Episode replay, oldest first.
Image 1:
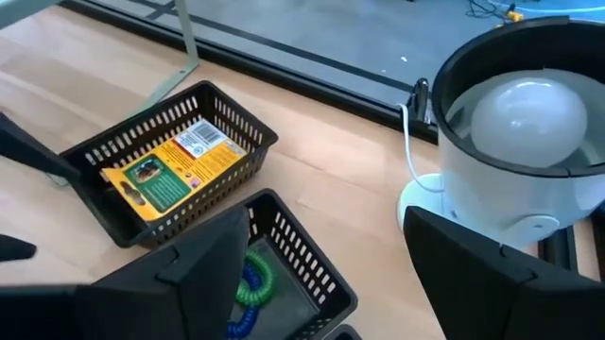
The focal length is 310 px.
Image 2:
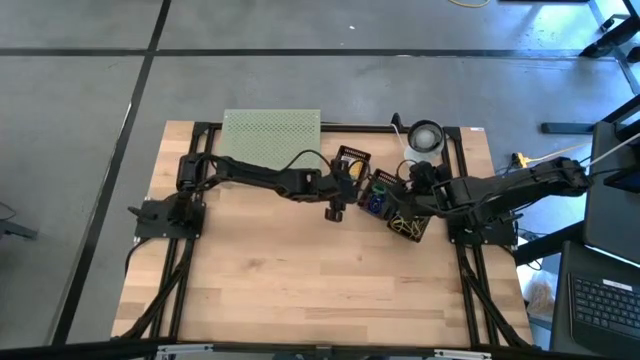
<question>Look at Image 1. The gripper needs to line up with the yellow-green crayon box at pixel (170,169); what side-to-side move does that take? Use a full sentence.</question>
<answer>The TCP must translate sideways to align with the yellow-green crayon box at pixel (170,169), by 13.6 cm left.</answer>
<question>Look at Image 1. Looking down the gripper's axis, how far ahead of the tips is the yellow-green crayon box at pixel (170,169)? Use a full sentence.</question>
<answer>Looking down the gripper's axis, the fingertips are behind the yellow-green crayon box at pixel (170,169) by 17.7 cm.</answer>
